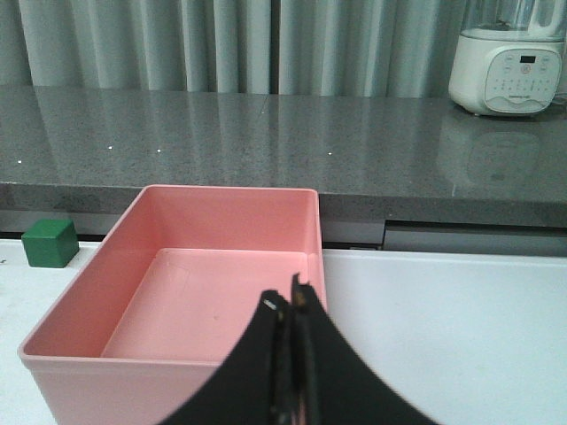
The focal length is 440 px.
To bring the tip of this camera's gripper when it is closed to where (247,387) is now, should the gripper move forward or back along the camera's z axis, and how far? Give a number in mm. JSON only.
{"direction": "back", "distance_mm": 45}

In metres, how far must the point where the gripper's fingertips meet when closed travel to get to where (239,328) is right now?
0.399

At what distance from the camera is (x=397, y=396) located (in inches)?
2.71

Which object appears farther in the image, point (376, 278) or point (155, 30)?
point (155, 30)

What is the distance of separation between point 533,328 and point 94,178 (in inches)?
24.06

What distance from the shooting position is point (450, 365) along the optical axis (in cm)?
45.9

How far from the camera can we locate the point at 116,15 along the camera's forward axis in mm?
1144

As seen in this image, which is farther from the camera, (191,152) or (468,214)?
(191,152)

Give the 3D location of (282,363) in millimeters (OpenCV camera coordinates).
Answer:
(0, 32, 86)

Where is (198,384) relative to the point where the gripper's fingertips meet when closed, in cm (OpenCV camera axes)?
(-6.5, 10.8, 21.9)

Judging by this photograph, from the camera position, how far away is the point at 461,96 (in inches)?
39.78

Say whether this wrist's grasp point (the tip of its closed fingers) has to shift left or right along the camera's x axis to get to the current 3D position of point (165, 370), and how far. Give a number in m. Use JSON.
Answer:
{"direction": "left", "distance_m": 0.089}

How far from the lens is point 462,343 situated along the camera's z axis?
0.487 meters

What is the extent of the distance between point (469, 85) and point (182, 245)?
72.9cm

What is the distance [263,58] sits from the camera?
1158mm

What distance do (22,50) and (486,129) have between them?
1211 mm

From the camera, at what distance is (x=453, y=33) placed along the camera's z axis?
3.697 feet

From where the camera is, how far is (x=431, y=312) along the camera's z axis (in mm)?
533

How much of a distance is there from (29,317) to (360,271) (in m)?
0.415

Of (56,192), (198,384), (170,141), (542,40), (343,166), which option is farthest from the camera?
(542,40)

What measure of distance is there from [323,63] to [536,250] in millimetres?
720

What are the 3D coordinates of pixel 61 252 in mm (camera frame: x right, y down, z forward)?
(-299, 69, 600)

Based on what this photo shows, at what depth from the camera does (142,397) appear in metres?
0.345

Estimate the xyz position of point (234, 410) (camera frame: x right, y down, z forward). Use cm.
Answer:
(-0.7, 3.1, 6.5)

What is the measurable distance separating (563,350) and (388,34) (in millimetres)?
881

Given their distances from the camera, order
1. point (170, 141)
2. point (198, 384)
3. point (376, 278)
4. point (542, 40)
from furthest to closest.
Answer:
point (542, 40)
point (170, 141)
point (376, 278)
point (198, 384)

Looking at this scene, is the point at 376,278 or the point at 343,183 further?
the point at 343,183
